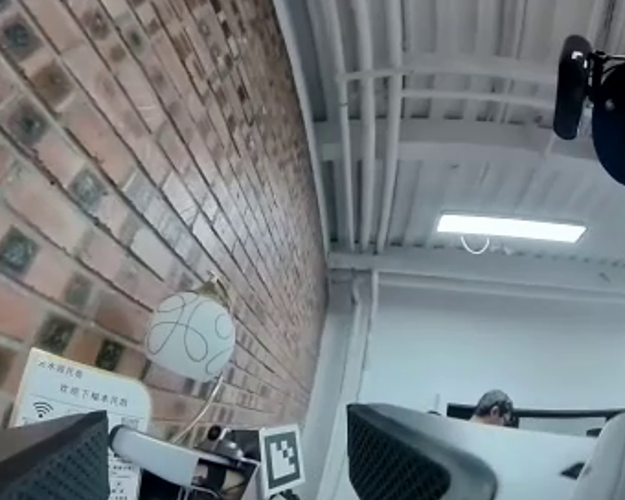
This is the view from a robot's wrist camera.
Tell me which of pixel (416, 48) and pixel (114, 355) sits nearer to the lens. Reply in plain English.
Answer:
Pixel (114, 355) is the nearer one.
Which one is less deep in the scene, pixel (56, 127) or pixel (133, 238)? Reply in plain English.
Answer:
That's pixel (56, 127).
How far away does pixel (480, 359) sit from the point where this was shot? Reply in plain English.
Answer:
283.2 cm or so.
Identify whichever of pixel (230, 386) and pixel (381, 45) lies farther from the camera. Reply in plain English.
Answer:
That's pixel (381, 45).
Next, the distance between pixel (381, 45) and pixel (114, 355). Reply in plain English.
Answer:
That's roughly 183.6 cm.
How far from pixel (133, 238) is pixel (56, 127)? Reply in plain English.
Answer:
I'd say 19.5 cm.
